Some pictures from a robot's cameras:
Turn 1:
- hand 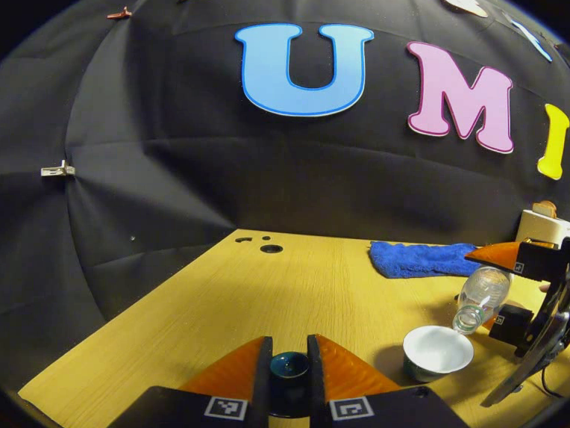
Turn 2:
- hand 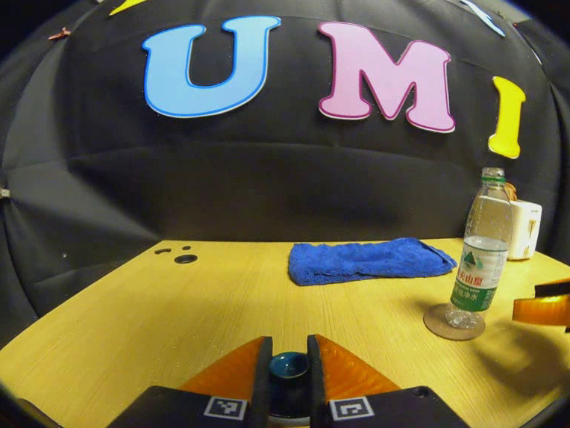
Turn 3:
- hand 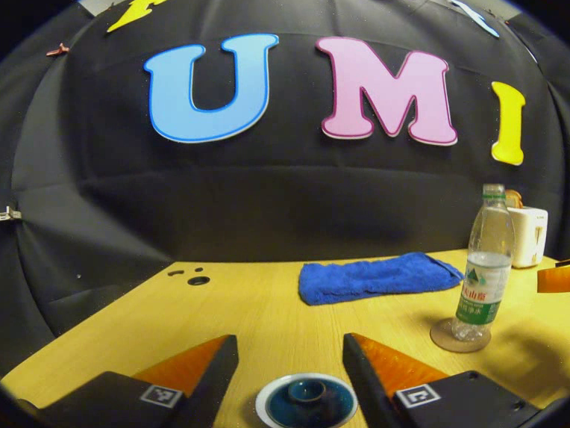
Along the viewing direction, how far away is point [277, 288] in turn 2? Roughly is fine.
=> 0.38 metres
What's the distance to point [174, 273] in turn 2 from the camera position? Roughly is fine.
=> 0.43 metres
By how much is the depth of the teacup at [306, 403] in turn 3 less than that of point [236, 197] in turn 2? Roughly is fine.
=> 0.42 metres
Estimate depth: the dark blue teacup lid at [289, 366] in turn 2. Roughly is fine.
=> 0.10 metres
